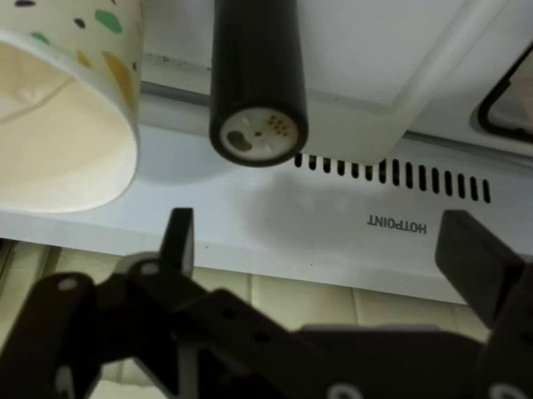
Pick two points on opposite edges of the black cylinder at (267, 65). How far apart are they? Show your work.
Physical size: about 3.7 cm
Edges: (212, 65), (302, 65)
Apparent size = 302 - 212 = 90 px
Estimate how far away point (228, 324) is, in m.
0.09
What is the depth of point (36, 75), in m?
0.20
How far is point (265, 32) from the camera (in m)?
0.19
